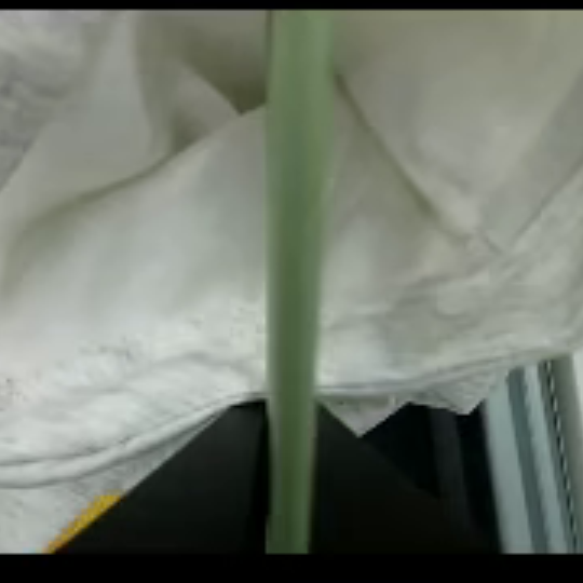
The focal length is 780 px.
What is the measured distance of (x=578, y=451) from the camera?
353mm

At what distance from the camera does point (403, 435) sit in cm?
32.6

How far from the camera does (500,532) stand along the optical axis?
1.104 ft

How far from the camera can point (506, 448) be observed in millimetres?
342

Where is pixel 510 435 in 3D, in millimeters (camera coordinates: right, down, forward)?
(95, 63, 344)

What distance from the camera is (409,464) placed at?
325 millimetres

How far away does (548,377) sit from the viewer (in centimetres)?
35.3

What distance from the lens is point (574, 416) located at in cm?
35.4

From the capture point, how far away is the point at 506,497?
33.9cm

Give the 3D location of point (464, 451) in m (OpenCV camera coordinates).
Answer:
(0.074, 0.069, 0.335)

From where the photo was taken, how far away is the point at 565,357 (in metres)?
0.356
